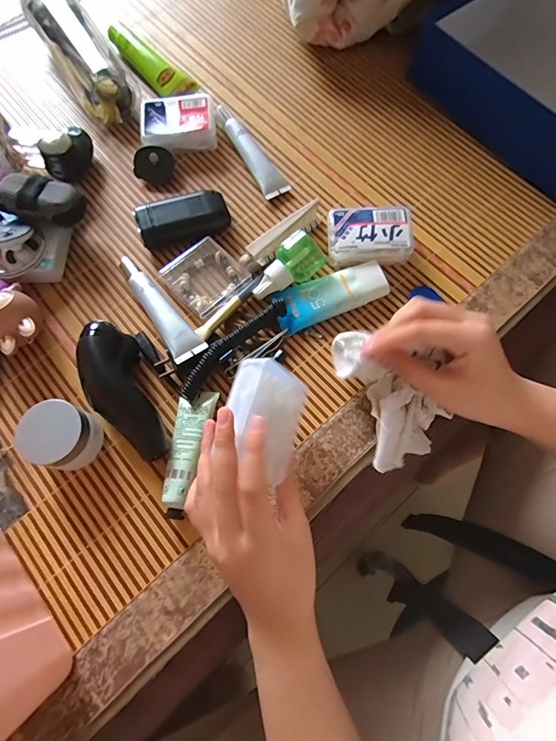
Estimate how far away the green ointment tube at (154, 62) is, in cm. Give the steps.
Edge pixels: (109, 26), (191, 94)
True size ≈ 13.6 cm
Apparent size = √((191 - 109)² + (94 - 26)²) = 107 px
Focal length ≈ 400 px
Distance = focal length · true size / apparent size = 400 · 13.6 / 107 = 50.8 cm
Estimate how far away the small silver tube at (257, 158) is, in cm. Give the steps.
Edge pixels: (221, 104), (278, 196)
True size ≈ 12.8 cm
Apparent size = √((278 - 221)² + (196 - 104)²) = 108 px
Distance = focal length · true size / apparent size = 400 · 12.8 / 108 = 47.4 cm
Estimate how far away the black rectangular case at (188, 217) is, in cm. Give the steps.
Edge pixels: (139, 231), (228, 210)
True size ≈ 10.1 cm
Apparent size = √((228 - 139)² + (231 - 210)²) = 91 px
Distance = focal length · true size / apparent size = 400 · 10.1 / 91 = 44.4 cm
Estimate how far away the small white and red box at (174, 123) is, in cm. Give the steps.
Edge pixels: (140, 123), (215, 123)
True size ≈ 9.0 cm
Apparent size = 215 - 140 = 75 px
Distance = focal length · true size / apparent size = 400 · 9.0 / 75 = 48.0 cm
